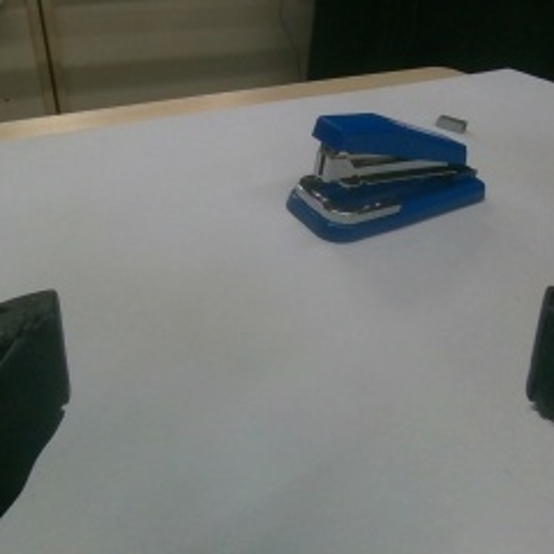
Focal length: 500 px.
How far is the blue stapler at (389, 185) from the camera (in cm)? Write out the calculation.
True size: about 6.6 cm
Opposite edges: (375, 233), (409, 125)
Size in the image = sqrt((409 - 375)^2 + (233 - 125)^2) = 113 px
Distance = focal length * true size / size in the image = 500 * 6.6 / 113 = 29.2 cm
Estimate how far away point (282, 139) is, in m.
0.40
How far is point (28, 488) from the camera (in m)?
0.16
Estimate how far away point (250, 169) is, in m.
0.36
